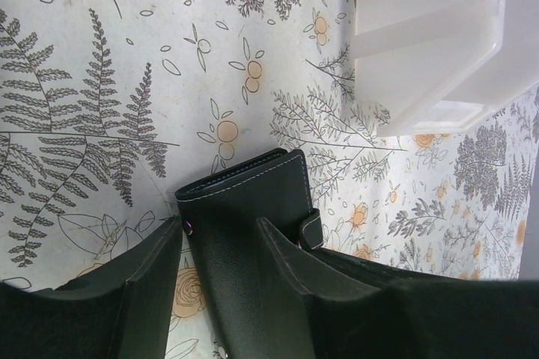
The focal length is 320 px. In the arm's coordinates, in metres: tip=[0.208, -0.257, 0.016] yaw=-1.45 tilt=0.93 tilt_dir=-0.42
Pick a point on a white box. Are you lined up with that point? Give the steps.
White box: pixel (428, 67)
Spot straight below the gripper: (218, 223)
Offset right in the image ≈ 0.108 m
Offset up in the image ≈ 0.077 m
Image right, in the arm's axes = (cos(yaw), sin(yaw)) = (cos(-1.45), sin(-1.45)) = (0.121, -0.993)
Image up, in the arm's axes = (-sin(yaw), cos(yaw)) = (0.993, 0.121)
Move = offset right * image right + offset up * image up = 0.108 * (0.121, -0.993) + 0.077 * (0.993, 0.121) = (0.090, -0.098) m
Goal = tip + move = (0.208, -0.257) + (0.090, -0.098) = (0.298, -0.355) m
Distance to move = sqrt(0.090^2 + (-0.098)^2) = 0.133 m
Lined up (within 0.02 m)? 0.133 >= 0.02, so no
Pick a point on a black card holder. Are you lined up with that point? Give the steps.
Black card holder: pixel (248, 198)
Spot straight below the gripper: (218, 223)
Offset right in the image ≈ 0.013 m
Offset up in the image ≈ 0.010 m
Image right, in the arm's axes = (cos(yaw), sin(yaw)) = (cos(-1.45), sin(-1.45)) = (0.121, -0.993)
Image up, in the arm's axes = (-sin(yaw), cos(yaw)) = (0.993, 0.121)
Move = offset right * image right + offset up * image up = 0.013 * (0.121, -0.993) + 0.010 * (0.993, 0.121) = (0.012, -0.012) m
Goal = tip + move = (0.208, -0.257) + (0.012, -0.012) = (0.220, -0.269) m
Distance to move = sqrt(0.012^2 + (-0.012)^2) = 0.017 m
Lined up (within 0.02 m)? 0.017 < 0.02, so yes
